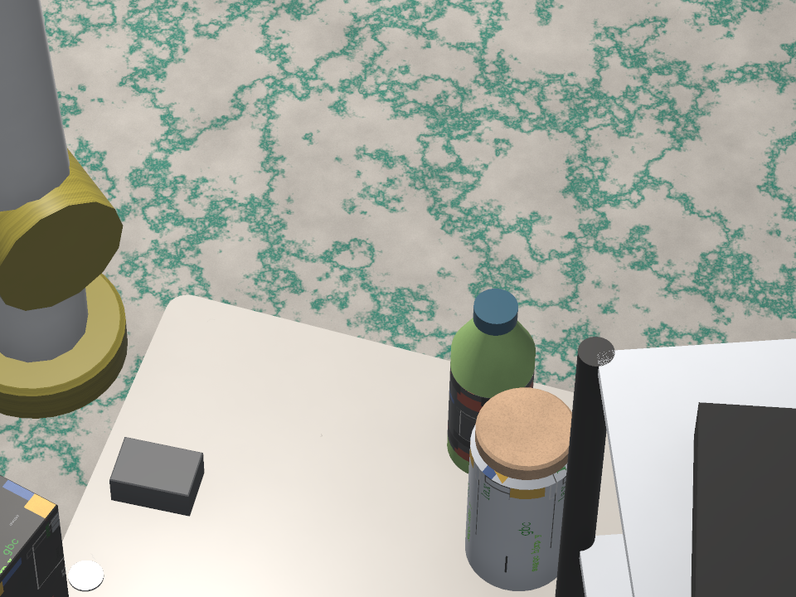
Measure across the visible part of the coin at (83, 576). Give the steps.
Actual span ≈ 2.4 cm
Opposite edges: (68, 576), (103, 576)
Apparent span = 103 - 68 = 35 px
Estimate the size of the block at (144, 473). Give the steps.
Actual span ≈ 6.0 cm
Opposite edges: (113, 467), (199, 485)
Apparent span = √((199 - 113)² + (485 - 467)²) = 88 px
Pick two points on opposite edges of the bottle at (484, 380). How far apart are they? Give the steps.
Actual span ≈ 5.7 cm
Opposite edges: (449, 379), (532, 383)
Apparent span = √((532 - 449)² + (383 - 379)²) = 83 px
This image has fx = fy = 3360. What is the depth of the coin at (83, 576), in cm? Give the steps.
Distance = focal length × actual span / apparent span = 3360 × 2.4 / 35 = 230.4 cm
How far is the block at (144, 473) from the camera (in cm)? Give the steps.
Distance = focal length × actual span / apparent span = 3360 × 6.0 / 88 = 229.1 cm
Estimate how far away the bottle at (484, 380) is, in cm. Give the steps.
Distance = focal length × actual span / apparent span = 3360 × 5.7 / 83 = 230.7 cm
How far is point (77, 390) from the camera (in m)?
2.374
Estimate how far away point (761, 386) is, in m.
1.925
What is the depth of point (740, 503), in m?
1.834
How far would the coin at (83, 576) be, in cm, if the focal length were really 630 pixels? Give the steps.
Distance = focal length × actual span / apparent span = 630 × 2.4 / 35 = 43.2 cm
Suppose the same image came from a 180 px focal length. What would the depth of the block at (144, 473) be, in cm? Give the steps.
Distance = focal length × actual span / apparent span = 180 × 6.0 / 88 = 12.3 cm
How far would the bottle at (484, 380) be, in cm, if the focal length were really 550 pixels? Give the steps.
Distance = focal length × actual span / apparent span = 550 × 5.7 / 83 = 37.8 cm
